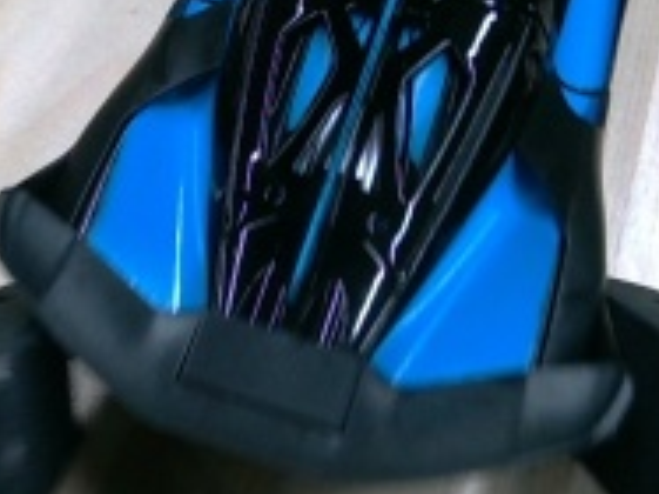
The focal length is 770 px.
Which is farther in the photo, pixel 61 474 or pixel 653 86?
pixel 653 86

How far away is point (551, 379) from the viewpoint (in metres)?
0.073

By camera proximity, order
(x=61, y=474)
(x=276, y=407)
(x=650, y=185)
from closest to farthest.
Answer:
(x=276, y=407) → (x=61, y=474) → (x=650, y=185)

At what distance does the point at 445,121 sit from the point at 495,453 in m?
0.035

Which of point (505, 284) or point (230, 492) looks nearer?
point (505, 284)

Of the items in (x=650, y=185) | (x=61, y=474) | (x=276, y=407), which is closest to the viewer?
(x=276, y=407)

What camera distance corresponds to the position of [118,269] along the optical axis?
0.076m

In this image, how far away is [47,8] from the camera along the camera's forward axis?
141 millimetres

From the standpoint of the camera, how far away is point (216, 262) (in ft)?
0.252

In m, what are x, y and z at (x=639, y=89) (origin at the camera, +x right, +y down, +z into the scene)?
(0.053, -0.027, 0.139)

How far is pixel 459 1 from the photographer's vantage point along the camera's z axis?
8.9cm

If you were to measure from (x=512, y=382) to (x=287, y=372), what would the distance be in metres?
0.021

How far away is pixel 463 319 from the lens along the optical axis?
75 millimetres

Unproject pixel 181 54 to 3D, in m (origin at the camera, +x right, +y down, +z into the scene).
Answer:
(-0.017, -0.022, 0.088)

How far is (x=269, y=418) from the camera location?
0.065m

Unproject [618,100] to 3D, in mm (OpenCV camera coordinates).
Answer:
(49, -25, 138)

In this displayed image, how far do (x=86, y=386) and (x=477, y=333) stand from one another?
0.052 meters

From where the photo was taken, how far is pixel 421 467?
0.066 metres

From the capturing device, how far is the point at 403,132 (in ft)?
0.269

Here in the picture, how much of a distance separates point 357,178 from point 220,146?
0.051ft

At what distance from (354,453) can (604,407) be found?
25 millimetres

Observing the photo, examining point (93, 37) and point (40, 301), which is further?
point (93, 37)

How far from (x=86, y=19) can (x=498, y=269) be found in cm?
9.9
